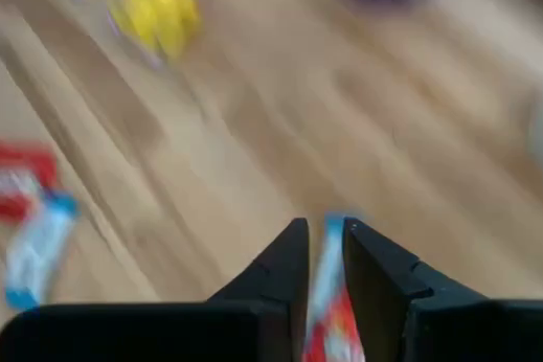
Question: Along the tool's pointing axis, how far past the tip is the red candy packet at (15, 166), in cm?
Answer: 19.4 cm

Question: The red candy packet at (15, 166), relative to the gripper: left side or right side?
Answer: left

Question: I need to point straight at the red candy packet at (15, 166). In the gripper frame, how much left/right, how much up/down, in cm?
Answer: left by 26.9 cm, down by 4.6 cm

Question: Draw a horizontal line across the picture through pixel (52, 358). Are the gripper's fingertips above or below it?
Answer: above

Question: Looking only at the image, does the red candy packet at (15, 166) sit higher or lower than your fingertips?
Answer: higher

